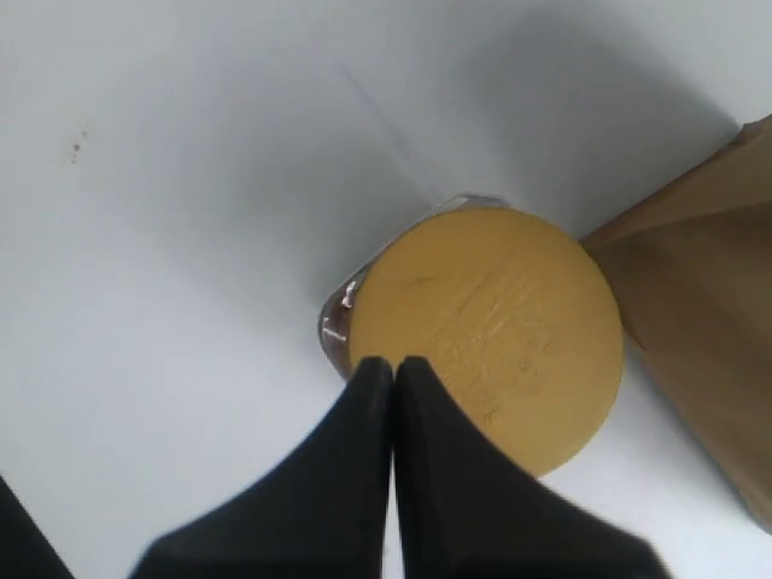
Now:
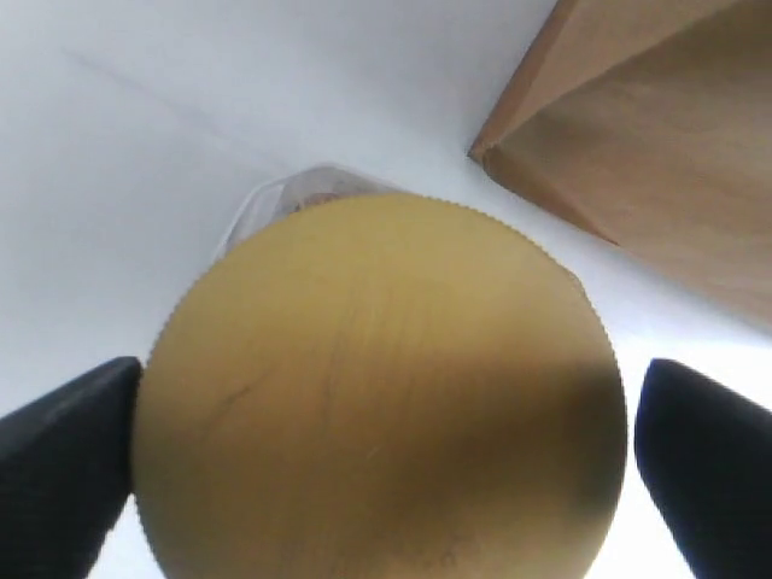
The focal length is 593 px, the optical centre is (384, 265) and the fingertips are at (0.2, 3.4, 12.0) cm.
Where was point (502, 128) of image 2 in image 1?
[602, 240]
